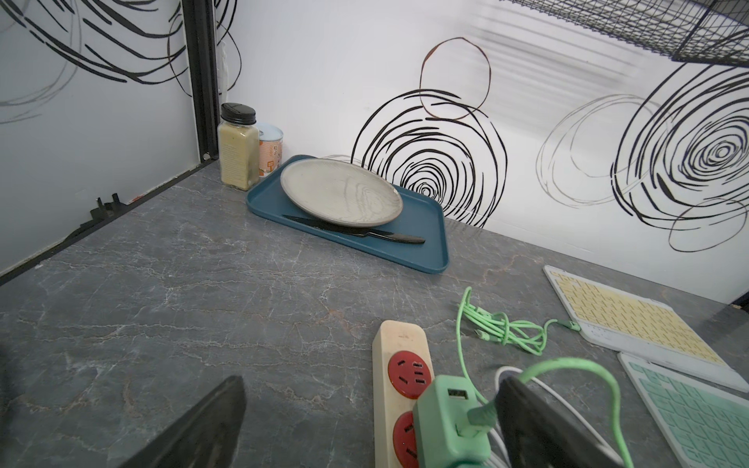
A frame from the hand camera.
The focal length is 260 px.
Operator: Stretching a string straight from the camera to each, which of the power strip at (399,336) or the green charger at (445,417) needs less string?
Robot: the green charger
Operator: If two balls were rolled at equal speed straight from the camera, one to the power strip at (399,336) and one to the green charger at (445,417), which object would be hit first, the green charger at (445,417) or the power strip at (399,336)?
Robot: the green charger
